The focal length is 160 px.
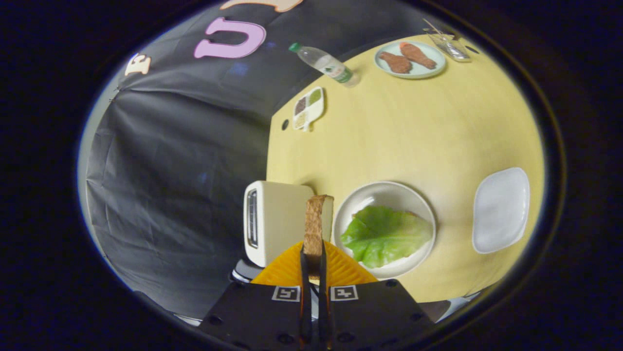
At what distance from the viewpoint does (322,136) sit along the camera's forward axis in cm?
45.4

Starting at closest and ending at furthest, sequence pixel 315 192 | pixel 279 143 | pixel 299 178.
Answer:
1. pixel 315 192
2. pixel 299 178
3. pixel 279 143

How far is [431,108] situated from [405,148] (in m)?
0.120

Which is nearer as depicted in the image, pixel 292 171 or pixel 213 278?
pixel 292 171

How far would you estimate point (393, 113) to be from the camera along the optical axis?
0.956ft

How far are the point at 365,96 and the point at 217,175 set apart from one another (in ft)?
2.517

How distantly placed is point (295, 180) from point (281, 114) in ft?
1.408

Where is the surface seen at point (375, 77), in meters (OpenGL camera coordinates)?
(0.166, 0.333, -0.331)

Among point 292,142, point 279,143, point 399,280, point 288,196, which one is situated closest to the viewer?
point 399,280

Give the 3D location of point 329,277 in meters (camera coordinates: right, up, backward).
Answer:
(0.009, -0.069, -0.084)

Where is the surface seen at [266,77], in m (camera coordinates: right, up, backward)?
(-0.232, 0.576, -0.582)

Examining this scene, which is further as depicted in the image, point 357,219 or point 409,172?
point 357,219

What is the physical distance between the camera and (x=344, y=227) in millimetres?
326

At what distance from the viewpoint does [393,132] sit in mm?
291

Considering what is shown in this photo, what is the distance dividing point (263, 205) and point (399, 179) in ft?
0.898

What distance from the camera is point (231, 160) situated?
2.502ft

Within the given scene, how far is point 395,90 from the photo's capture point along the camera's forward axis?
0.942 feet

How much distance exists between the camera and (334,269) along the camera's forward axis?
0.093 meters

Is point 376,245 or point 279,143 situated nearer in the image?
point 376,245

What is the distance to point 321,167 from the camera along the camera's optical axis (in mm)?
438

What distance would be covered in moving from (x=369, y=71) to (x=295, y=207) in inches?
19.35

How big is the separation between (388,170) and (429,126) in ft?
0.451

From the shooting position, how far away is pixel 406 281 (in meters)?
0.212
